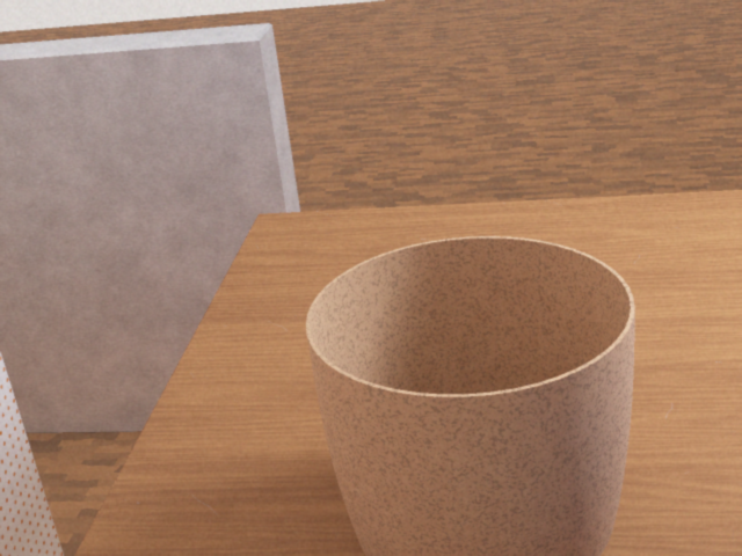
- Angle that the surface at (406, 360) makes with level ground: 86 deg
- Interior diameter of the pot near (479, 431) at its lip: 0.150 m
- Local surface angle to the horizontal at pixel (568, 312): 88 deg
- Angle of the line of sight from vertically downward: 63 deg
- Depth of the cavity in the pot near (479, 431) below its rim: 0.117 m
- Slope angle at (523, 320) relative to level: 88 deg
